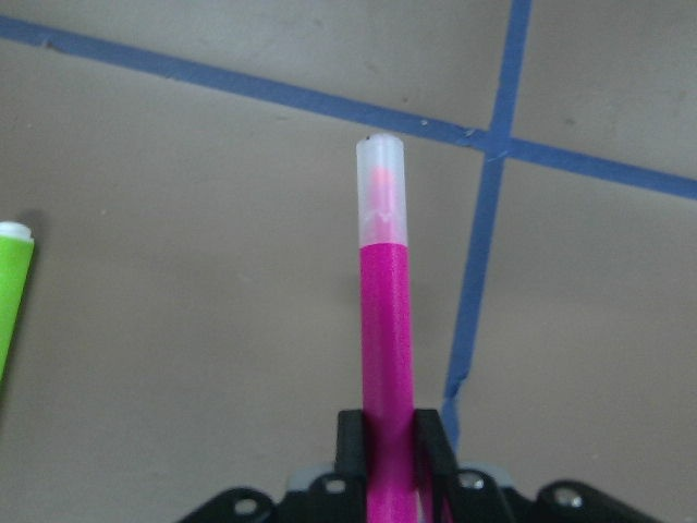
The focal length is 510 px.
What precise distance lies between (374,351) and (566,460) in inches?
4.84

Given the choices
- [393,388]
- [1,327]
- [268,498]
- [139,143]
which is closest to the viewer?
[268,498]

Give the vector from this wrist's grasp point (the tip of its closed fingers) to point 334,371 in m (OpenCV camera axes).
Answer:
(-0.018, -0.012, 0.053)

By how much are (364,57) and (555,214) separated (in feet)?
0.371

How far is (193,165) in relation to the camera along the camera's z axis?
21.9 cm

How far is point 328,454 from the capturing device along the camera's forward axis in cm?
20.9

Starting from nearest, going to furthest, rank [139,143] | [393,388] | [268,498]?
[268,498] < [393,388] < [139,143]

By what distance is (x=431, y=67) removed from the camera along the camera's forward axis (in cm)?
23.4

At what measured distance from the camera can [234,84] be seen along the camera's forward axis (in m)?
0.224

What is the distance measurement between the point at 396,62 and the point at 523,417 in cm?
16.8

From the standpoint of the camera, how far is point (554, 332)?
22.5 centimetres

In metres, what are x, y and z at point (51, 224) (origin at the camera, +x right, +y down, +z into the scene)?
(-0.124, -0.015, 0.210)

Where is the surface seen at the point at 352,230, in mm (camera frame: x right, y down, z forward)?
(1, -14, 221)

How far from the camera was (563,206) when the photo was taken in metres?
0.232

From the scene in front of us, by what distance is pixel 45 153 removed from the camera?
0.701 feet

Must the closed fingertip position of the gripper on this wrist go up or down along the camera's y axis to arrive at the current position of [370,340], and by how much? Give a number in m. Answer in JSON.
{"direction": "up", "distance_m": 0.033}

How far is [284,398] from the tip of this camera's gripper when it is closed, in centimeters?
6.3

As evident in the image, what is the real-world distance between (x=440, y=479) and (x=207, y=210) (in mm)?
147

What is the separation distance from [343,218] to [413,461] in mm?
109

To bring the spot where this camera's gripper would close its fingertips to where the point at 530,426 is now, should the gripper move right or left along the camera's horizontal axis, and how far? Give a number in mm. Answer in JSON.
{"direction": "right", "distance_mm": 66}

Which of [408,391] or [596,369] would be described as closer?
[408,391]

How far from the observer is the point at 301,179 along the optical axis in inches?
8.74

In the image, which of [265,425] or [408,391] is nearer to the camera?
[408,391]

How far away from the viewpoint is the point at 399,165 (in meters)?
0.174

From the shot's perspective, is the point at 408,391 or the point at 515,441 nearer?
the point at 408,391

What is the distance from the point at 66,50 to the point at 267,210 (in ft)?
0.367

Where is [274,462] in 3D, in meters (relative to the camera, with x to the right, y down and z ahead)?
(-0.031, 0.082, 0.207)
